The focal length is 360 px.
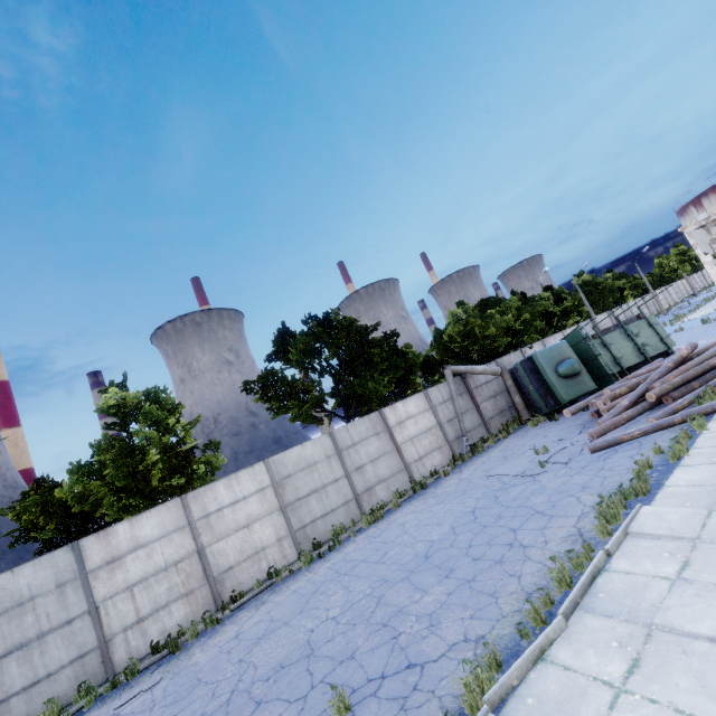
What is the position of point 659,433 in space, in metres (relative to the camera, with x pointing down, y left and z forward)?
(2.17, -8.66, 10.28)

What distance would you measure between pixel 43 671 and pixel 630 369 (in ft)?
85.2

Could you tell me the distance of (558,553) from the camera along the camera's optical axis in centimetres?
673

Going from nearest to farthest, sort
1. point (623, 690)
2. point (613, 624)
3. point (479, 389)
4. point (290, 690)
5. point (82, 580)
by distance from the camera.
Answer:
point (623, 690) < point (613, 624) < point (290, 690) < point (82, 580) < point (479, 389)

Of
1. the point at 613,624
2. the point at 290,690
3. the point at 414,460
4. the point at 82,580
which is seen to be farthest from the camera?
the point at 414,460

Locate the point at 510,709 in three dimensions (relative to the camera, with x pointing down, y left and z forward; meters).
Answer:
(4.10, -1.78, 4.17)

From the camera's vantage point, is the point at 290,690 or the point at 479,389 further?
the point at 479,389

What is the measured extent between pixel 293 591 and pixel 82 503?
9702 millimetres

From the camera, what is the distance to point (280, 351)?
19500 mm

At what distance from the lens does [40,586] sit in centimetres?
962

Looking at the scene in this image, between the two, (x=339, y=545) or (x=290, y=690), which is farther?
(x=339, y=545)

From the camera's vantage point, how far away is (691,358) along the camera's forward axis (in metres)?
14.1

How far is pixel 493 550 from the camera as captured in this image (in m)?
7.80

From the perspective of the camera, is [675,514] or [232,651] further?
[232,651]

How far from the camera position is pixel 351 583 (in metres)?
9.20

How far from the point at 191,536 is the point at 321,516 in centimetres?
453

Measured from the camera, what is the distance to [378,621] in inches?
277

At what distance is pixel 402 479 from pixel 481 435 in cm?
570

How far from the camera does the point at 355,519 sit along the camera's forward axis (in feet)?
46.9

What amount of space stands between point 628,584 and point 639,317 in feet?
65.8

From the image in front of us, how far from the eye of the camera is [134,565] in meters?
10.7

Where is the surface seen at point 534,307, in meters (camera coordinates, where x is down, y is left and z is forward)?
(-4.63, -16.04, 32.59)

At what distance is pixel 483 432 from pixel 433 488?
6.03 m
